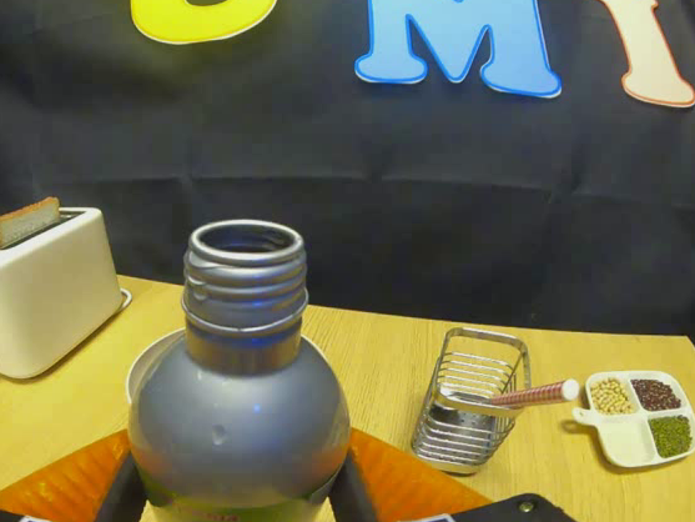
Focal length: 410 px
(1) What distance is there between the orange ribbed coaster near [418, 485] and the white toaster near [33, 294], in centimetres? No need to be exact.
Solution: roughly 42cm
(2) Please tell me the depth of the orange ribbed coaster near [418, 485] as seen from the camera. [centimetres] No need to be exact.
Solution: roughly 10cm
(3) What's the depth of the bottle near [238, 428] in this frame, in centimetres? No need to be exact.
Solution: roughly 9cm
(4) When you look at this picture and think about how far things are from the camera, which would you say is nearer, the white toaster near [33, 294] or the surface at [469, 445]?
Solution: the surface at [469, 445]
